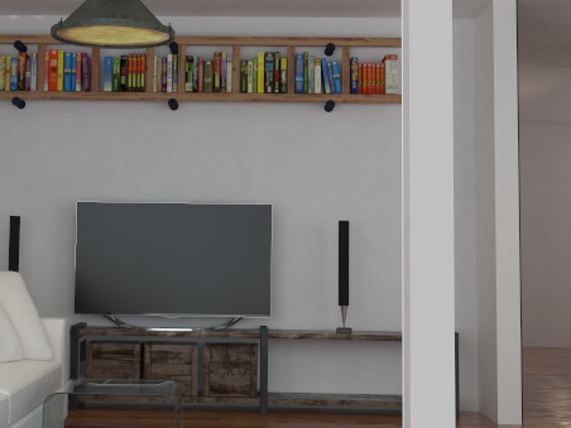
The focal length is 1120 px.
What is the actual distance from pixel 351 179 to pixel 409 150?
197 inches

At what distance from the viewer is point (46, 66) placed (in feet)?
23.1

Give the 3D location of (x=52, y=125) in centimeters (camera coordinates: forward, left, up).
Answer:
(720, 152, 57)

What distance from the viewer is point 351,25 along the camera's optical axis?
7.31 metres

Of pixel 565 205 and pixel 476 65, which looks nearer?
pixel 476 65

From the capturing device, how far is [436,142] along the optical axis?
2.27 m

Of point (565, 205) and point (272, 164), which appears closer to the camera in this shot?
point (272, 164)

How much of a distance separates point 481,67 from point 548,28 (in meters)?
0.83

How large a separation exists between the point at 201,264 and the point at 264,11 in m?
1.66

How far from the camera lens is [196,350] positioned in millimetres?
6894

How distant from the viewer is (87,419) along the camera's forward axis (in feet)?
21.1

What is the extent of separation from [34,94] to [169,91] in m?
0.87

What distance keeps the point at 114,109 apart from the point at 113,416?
1.97m

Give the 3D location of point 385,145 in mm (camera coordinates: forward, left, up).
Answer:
(7282, -644, 443)

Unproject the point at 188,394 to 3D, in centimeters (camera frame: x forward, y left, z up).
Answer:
(688, 59, -110)

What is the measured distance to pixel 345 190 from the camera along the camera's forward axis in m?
7.26

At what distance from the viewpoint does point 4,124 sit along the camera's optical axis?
7.19 m

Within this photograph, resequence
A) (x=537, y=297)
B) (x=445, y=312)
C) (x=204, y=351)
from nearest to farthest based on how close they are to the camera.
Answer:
(x=445, y=312) < (x=204, y=351) < (x=537, y=297)

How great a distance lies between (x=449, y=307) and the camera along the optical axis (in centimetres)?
226

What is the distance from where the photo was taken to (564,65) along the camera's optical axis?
9.08m

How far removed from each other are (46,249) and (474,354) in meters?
2.81

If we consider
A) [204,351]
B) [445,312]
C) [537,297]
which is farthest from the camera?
[537,297]

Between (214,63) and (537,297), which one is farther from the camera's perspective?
(537,297)
